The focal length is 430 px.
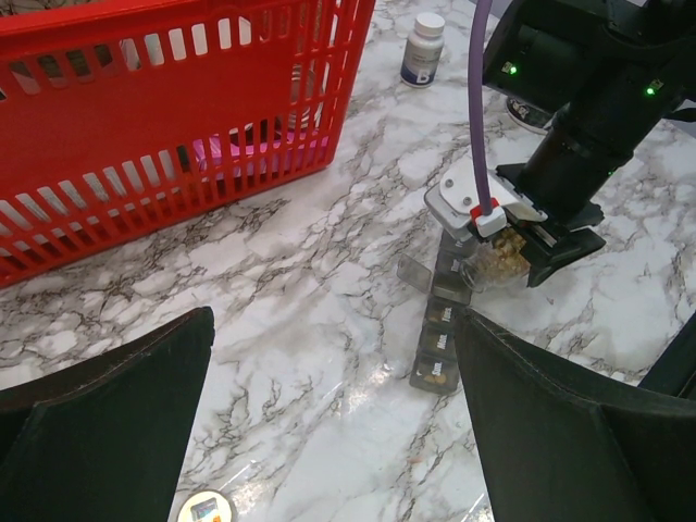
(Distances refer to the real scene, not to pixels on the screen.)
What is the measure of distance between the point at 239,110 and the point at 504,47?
0.215 m

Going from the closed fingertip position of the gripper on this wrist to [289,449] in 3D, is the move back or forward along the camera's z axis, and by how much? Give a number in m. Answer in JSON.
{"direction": "forward", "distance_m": 0.193}

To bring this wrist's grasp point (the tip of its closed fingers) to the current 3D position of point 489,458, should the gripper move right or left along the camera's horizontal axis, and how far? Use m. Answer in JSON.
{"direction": "right", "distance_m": 0.044}

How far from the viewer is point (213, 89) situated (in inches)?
13.08

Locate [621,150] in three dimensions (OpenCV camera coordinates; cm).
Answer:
(18.6, -7.9, 29.0)

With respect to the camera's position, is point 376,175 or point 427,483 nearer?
point 427,483

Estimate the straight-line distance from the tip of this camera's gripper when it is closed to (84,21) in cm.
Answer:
23.1

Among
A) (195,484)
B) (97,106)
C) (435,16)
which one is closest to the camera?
(97,106)

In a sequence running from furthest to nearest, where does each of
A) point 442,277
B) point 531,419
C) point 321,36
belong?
point 442,277
point 321,36
point 531,419

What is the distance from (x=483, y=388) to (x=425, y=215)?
38.3 cm

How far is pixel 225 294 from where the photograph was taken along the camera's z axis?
411mm

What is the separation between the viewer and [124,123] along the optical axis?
0.316 meters

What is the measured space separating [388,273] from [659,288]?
302mm

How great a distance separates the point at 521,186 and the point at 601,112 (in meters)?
0.076

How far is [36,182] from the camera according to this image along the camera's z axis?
31.6cm

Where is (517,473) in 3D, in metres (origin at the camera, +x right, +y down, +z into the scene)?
(0.038, 0.047, 0.096)

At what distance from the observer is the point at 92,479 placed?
0.263ft

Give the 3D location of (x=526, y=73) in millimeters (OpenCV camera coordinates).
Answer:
(114, -125, 274)

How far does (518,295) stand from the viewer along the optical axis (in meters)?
0.442

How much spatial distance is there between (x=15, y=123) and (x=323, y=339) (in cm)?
27.9

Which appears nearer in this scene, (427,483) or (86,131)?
(86,131)

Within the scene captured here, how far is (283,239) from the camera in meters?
0.452

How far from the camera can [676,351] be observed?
1.391 feet

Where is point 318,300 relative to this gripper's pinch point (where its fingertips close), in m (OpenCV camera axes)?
(-0.026, 0.015, 0.268)

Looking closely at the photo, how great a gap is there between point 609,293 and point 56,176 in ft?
1.740

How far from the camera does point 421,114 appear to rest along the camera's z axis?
1.927 feet
